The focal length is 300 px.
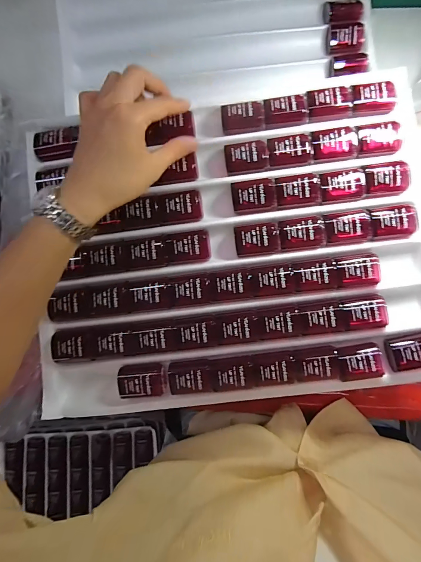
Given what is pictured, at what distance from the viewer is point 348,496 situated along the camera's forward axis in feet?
0.78

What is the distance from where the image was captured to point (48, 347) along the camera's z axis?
1.072ft

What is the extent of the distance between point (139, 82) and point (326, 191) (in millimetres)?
192

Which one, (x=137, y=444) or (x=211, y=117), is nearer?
(x=211, y=117)

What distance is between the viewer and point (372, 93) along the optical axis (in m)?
0.26

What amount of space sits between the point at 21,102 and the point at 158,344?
13.64 inches

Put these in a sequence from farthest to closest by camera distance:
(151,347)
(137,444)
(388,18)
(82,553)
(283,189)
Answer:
1. (137,444)
2. (388,18)
3. (151,347)
4. (283,189)
5. (82,553)

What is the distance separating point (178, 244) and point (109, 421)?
565 millimetres

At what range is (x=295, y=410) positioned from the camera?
1.164 ft

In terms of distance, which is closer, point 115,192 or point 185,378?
point 115,192

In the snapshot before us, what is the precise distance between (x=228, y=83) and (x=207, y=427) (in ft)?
1.48

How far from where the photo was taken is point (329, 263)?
0.902 ft

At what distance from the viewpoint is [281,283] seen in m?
0.28

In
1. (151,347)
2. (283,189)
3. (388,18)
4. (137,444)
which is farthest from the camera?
(137,444)

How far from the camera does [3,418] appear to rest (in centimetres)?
40.0

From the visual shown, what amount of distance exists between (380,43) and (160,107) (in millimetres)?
355

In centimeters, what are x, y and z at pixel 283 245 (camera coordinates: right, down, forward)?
(7.2, -3.6, 28.6)

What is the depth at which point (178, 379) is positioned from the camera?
30.1cm

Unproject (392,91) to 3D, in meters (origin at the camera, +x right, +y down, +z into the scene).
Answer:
(0.177, -0.183, 0.258)

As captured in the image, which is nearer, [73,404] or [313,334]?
[313,334]

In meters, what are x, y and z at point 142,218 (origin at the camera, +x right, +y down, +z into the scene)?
(-0.066, -0.063, 0.302)

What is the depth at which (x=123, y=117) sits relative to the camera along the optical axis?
8.96 inches

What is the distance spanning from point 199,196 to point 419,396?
37.0 cm
